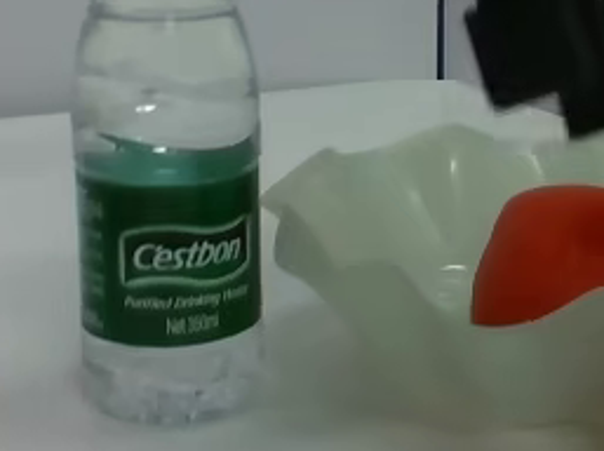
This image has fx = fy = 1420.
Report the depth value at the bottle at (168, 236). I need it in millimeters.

About 443 millimeters

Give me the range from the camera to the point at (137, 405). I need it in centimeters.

About 46.4 centimeters

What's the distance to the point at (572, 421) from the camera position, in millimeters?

About 457 millimeters

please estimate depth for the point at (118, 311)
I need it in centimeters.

About 45.3 centimeters

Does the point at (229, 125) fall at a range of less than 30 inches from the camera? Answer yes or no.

Yes

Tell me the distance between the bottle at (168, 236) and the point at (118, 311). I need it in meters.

About 0.030 meters

